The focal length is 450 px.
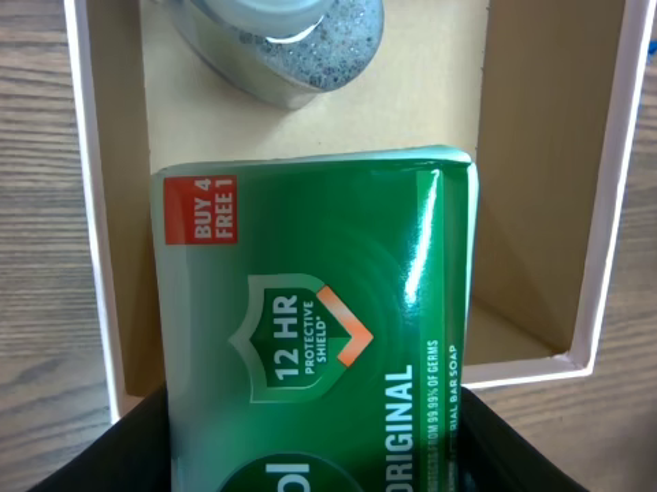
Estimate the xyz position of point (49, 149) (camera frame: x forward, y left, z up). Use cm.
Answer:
(21.2, 13.5, 4.7)

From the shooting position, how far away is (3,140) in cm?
20.7

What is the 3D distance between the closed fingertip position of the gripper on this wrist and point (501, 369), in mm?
120

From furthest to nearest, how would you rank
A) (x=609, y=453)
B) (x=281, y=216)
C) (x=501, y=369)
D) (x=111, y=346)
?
(x=609, y=453)
(x=501, y=369)
(x=111, y=346)
(x=281, y=216)

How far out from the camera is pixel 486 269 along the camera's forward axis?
254 mm

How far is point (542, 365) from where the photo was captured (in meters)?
0.187

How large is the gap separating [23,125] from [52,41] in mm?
41

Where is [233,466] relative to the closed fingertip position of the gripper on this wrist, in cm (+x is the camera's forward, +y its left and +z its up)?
(-2.4, 1.3, -0.1)

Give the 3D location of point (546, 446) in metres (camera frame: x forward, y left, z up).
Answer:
(0.322, -0.159, -0.146)

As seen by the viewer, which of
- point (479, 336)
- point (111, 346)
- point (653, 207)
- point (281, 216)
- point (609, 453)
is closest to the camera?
point (281, 216)

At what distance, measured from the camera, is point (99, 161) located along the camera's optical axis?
128 millimetres

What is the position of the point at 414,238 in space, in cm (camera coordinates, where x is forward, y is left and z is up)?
(6.8, -1.3, 0.1)

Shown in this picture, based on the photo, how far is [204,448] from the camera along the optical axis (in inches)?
2.80

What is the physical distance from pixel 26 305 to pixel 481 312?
24.2 cm

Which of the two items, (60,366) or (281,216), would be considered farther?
(60,366)

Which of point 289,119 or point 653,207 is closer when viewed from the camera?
point 289,119

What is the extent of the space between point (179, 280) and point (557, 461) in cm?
35.8

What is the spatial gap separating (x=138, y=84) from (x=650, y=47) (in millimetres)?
290

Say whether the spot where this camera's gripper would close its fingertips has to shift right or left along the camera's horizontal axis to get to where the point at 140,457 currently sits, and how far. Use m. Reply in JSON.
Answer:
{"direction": "left", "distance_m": 0.027}

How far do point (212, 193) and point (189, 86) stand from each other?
6.88 inches

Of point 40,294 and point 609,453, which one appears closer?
point 40,294

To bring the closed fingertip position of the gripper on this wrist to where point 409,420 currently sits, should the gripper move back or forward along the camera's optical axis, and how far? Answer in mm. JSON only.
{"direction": "back", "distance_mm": 25}

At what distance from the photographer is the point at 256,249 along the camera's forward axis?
0.223ft

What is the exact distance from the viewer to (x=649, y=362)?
325 mm

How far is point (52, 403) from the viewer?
240 mm

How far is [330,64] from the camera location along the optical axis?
13.1 centimetres

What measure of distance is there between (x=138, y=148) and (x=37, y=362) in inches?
5.30
